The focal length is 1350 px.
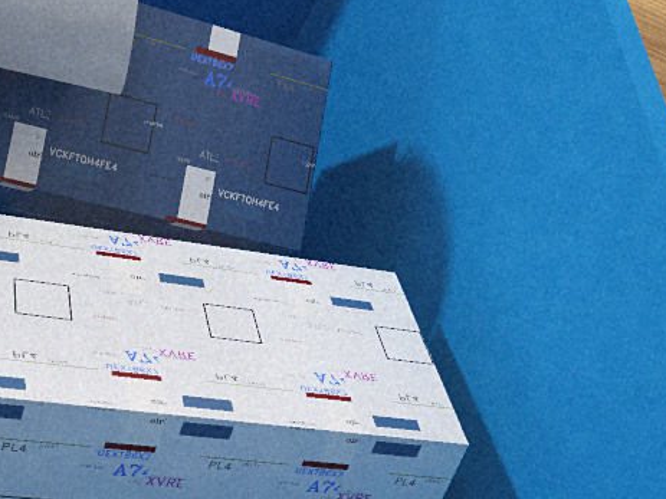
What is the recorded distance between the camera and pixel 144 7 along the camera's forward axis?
16.84 inches

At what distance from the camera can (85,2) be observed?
1.128 ft

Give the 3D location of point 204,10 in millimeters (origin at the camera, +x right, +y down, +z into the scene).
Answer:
(-55, -103, 581)

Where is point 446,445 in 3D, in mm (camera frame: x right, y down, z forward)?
(30, 51, 353)

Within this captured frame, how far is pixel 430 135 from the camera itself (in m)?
0.46

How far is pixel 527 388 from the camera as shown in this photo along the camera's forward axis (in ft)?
1.24

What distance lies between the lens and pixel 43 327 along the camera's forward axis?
1.109 feet

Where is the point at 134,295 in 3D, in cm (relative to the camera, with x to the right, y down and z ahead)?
(-5.3, 1.2, 36.2)

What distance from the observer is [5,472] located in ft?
1.07

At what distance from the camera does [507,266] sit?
399 mm

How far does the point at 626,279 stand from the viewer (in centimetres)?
34.3

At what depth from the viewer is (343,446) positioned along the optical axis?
1.133ft
